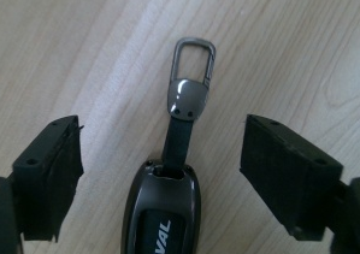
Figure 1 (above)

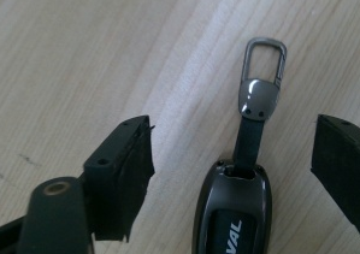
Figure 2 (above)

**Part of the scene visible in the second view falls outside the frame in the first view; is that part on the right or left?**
left

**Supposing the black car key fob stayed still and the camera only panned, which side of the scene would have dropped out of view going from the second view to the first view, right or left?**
left

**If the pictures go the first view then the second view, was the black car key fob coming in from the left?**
yes

